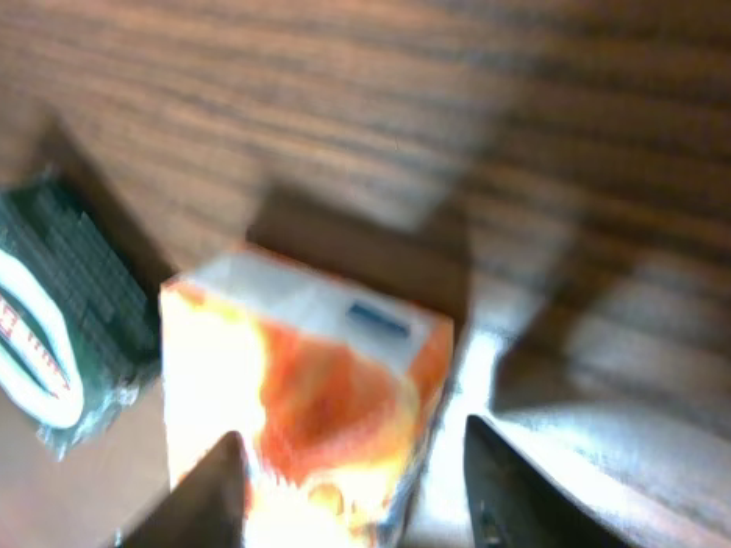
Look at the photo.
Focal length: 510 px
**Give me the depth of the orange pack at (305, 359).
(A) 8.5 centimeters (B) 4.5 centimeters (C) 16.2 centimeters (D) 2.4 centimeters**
A

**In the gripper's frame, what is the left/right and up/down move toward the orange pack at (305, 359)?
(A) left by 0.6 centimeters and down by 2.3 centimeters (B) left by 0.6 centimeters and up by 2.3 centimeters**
B

